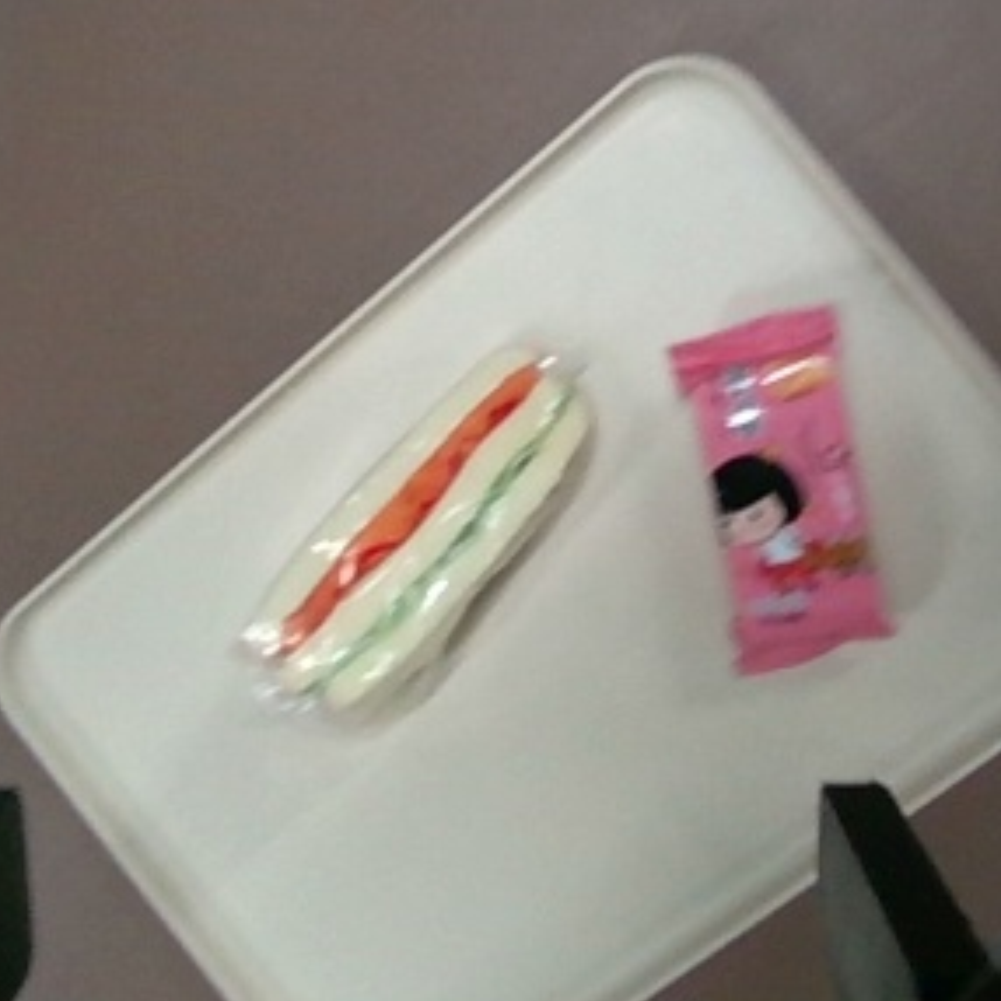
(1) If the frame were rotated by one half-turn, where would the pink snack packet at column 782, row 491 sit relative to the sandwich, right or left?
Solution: left
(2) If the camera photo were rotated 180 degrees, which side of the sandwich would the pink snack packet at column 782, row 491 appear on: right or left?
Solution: left
